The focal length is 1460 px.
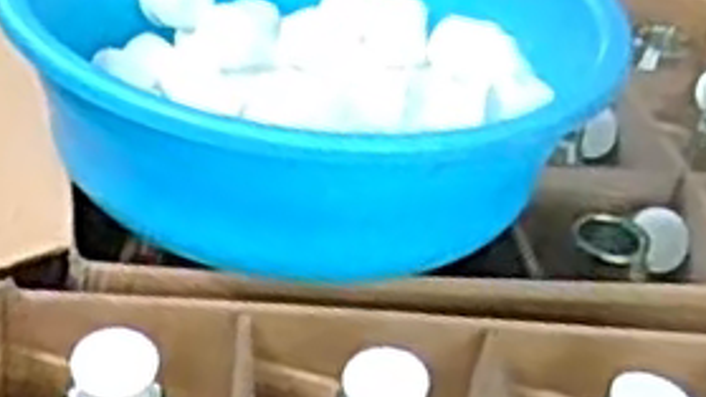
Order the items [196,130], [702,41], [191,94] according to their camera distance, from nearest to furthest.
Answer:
[196,130] < [191,94] < [702,41]

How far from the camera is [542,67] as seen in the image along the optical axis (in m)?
0.984

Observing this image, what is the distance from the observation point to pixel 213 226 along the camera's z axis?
81.8cm

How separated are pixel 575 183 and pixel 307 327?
11.52 inches

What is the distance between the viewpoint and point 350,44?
3.400 feet

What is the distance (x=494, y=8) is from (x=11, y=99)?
346mm

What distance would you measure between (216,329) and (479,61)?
0.300 m

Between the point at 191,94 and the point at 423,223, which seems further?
the point at 191,94

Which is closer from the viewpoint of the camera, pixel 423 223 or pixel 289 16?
pixel 423 223

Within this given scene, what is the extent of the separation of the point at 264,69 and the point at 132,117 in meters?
0.209

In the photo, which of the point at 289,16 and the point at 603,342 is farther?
the point at 289,16

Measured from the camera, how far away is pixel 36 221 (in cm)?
93.7

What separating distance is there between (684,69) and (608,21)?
342mm

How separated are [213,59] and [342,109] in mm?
123

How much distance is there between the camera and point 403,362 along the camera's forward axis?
788 mm

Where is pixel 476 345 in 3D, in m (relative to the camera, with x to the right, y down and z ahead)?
(0.073, 0.087, 0.875)

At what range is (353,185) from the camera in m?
0.785

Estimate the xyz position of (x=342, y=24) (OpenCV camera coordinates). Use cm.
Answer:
(-0.7, -12.4, 104.1)

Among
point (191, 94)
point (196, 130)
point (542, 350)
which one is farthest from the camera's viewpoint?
point (191, 94)

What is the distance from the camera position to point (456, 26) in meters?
1.025

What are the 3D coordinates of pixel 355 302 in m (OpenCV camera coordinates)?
(0.001, 0.061, 0.855)

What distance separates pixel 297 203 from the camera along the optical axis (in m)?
0.797

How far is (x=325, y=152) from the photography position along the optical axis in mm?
774
